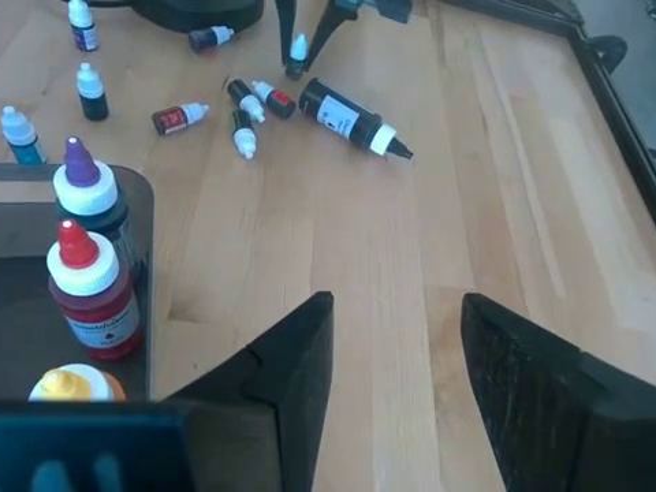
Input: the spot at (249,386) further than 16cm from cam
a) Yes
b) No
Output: b
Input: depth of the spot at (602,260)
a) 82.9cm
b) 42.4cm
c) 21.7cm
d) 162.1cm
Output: b
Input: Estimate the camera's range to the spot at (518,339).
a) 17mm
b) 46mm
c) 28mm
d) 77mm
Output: d
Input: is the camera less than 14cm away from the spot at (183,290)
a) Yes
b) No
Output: b
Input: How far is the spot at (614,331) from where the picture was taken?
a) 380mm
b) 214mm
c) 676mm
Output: a
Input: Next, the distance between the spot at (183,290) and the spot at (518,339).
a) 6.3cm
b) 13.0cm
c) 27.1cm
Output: c
